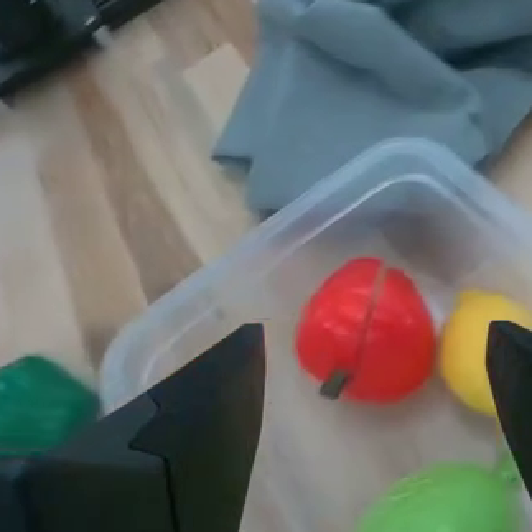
Operator: Tool tip moves 4.4 inches along its heading. Still short of the red fruit afterwards? True or false?
Robot: False
Operator: Tool tip moves 7 inches along its heading. Still short of the yellow lemon afterwards? True or false?
Robot: False
Operator: Can you see if the yellow lemon is left of the fingertips? True or false?
Robot: False
